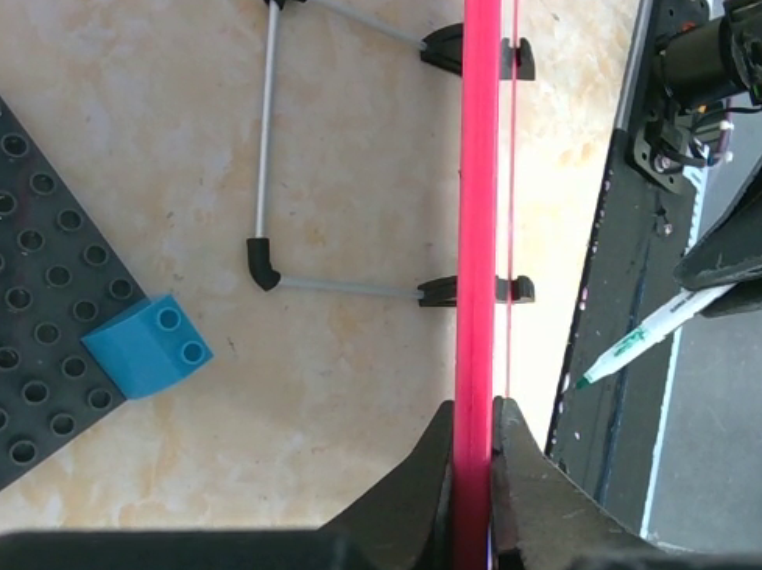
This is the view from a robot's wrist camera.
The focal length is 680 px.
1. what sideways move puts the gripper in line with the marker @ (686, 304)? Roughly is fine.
Something like 8 cm right.
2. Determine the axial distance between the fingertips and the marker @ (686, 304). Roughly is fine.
8 cm.
